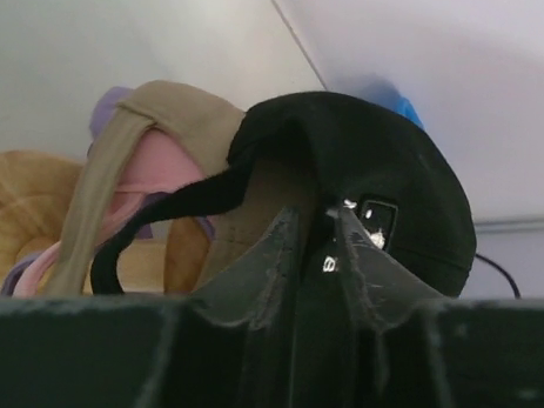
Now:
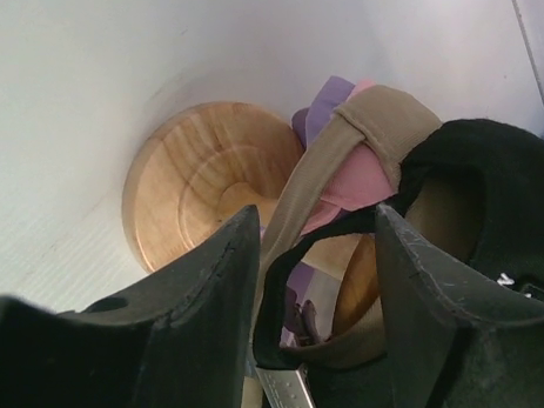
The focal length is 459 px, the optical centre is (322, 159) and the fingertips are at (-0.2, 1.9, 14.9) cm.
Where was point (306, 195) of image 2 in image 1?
[98, 187]
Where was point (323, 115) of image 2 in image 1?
[106, 116]
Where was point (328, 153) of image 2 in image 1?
[115, 143]
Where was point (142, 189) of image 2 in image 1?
out of view
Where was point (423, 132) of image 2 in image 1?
[214, 112]
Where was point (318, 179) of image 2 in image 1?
[109, 168]
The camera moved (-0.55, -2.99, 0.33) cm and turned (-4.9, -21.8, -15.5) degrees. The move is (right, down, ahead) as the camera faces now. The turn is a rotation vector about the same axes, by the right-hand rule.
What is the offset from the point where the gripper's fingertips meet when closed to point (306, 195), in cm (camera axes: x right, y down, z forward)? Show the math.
Same point in image 1: (98, 187)
Lens distortion: small
Corrected for the turn = (98, 187) rotated by (4.9, 21.8, 15.5) degrees = (292, 114)
Shift in y = 114 - 195 = -81 px
Pixels from centre = 114 - 159 = -45 px
Depth = (focal length * move down - pixels from centre * move ahead) / shift = (459 * (-2.99) - (-45) * 0.33) / (-81) = (-1372.41 - (-14.85)) / (-81) = -1357.56 / (-81) = 16.8 cm
Right of the camera = (x - centre x) * depth / focal length = (306 - 322) * 16.8 / 459 = -0.6 cm
Down from the camera = (y - centre y) * depth / focal length = (195 - 159) * 16.8 / 459 = 1.3 cm
Offset = (right, down, depth) - fingertips = (-0.6, 1.3, 16.8) - (-0.2, 1.9, 14.9) = (-0.4, -0.6, 1.9) cm
Would the fingertips close on that exact spot? no
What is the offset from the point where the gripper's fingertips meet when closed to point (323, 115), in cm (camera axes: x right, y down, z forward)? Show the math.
Same point in image 1: (106, 116)
Lens distortion: small
Corrected for the turn = (106, 116) rotated by (4.9, 21.8, 15.5) degrees = (314, 52)
Shift in y = 52 - 115 = -63 px
Pixels from centre = 52 - 159 = -107 px
Depth = (focal length * move down - pixels from centre * move ahead) / shift = (459 * (-2.99) - (-107) * 0.33) / (-63) = (-1372.41 - (-35.31)) / (-63) = -1337.1 / (-63) = 21.2 cm
Right of the camera = (x - centre x) * depth / focal length = (323 - 322) * 21.2 / 459 = 0.0 cm
Down from the camera = (y - centre y) * depth / focal length = (115 - 159) * 21.2 / 459 = -2.0 cm
Offset = (right, down, depth) - fingertips = (0.0, -2.0, 21.2) - (-0.2, 1.9, 14.9) = (0.2, -3.9, 6.3) cm
Would the fingertips close on that exact spot? no
